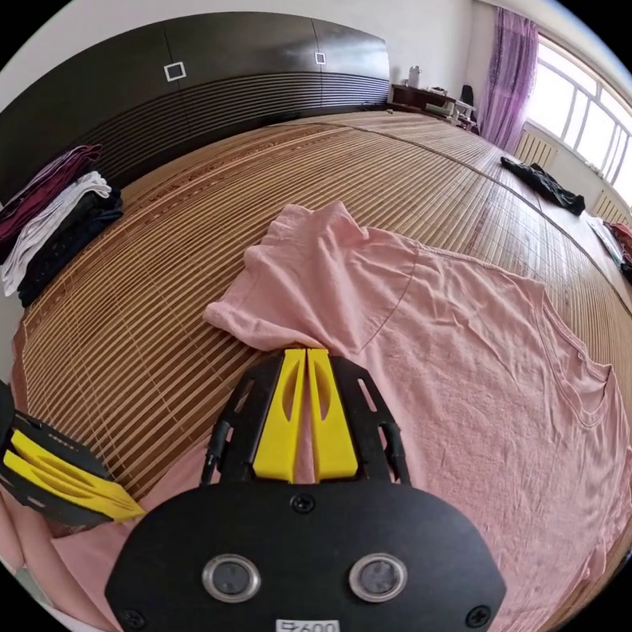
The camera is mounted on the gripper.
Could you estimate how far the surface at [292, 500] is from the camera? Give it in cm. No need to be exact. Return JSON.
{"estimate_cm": 4}
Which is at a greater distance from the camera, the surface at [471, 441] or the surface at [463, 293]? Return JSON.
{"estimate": "surface at [463, 293]"}
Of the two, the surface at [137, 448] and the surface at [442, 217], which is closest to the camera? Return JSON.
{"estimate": "surface at [137, 448]"}
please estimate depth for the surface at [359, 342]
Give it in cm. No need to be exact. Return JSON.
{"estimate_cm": 20}
